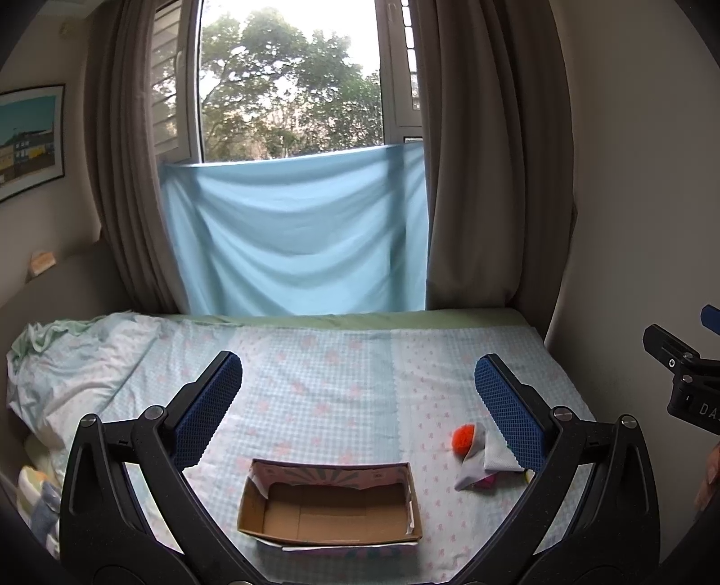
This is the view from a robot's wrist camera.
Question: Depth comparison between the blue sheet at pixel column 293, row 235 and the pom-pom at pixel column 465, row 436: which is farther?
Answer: blue sheet

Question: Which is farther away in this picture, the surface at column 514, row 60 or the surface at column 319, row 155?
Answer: surface at column 319, row 155

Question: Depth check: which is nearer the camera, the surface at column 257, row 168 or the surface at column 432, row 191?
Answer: surface at column 432, row 191

